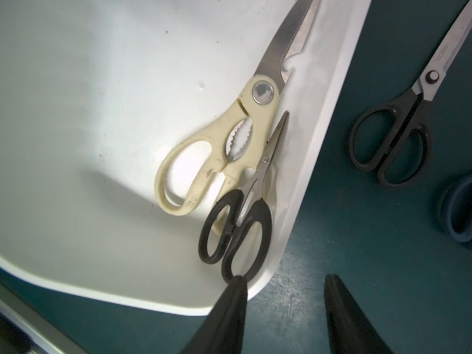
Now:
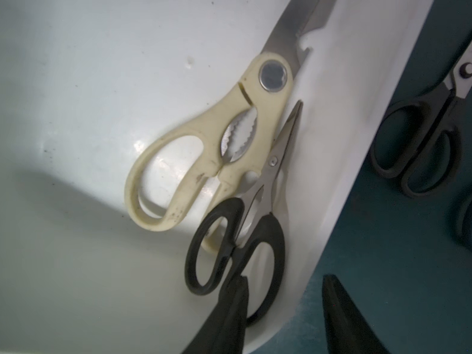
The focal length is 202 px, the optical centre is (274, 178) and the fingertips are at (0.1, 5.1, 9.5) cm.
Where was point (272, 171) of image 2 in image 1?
[264, 167]
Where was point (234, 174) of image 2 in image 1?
[236, 169]
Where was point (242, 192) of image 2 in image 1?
[242, 185]
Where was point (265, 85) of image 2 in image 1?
[257, 100]
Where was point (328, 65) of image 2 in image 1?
[308, 80]
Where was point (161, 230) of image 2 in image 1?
[180, 214]
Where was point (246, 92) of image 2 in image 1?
[243, 106]
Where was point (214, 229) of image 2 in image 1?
[221, 215]
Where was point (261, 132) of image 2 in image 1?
[255, 136]
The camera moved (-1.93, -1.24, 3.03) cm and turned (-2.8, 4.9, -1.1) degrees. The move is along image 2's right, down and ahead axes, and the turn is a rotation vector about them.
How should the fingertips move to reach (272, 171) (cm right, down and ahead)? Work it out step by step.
In image 1: (264, 167)
Lens distortion: small
Without the rotation = (264, 167) rotated by (2.8, -4.9, 1.1) degrees = (247, 157)
Parallax in x = 247 − 272 = -25 px
Pixels from centre = 247 − 274 = -27 px
Depth = (focal length × move right − pixels from centre × move ahead) / parallax = (202 × (-1.93) − (-27) × 3.03) / (-25) = (-389.86 − (-81.81)) / (-25) = -308.05 / (-25) = 12.3 cm
Right of the camera = (x − centre x) × depth / focal length = (272 − 274) × 12.3 / 202 = -0.1 cm
Down from the camera = (y − centre y) × depth / focal length = (171 − 178) × 12.3 / 202 = -0.4 cm
Offset = (right, down, depth) − fingertips = (-0.1, -0.4, 12.3) − (0.1, 5.1, 9.5) = (-0.2, -5.5, 2.8) cm
Would the fingertips close on that exact spot? no
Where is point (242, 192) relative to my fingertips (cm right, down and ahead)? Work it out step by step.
In image 1: (242, 185)
Lens distortion: small
Without the rotation = (242, 185) rotated by (2.8, -4.9, 1.1) degrees = (224, 174)
Parallax in x = 224 − 242 = -18 px
Pixels from centre = 224 − 274 = -50 px
Depth = (focal length × move right − pixels from centre × move ahead) / parallax = (202 × (-1.93) − (-50) × 3.03) / (-18) = (-389.86 − (-151.5)) / (-18) = -238.36 / (-18) = 13.2 cm
Right of the camera = (x − centre x) × depth / focal length = (242 − 274) × 13.2 / 202 = -2.1 cm
Down from the camera = (y − centre y) × depth / focal length = (192 − 178) × 13.2 / 202 = 0.9 cm
Offset = (right, down, depth) − fingertips = (-2.1, 0.9, 13.2) − (0.1, 5.1, 9.5) = (-2.2, -4.2, 3.7) cm
Would the fingertips close on that exact spot? no
